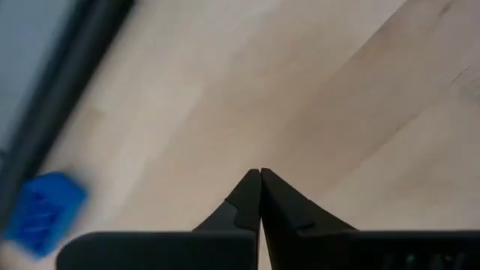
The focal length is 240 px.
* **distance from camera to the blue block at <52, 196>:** 0.174 m
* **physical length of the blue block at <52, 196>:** 0.064 m
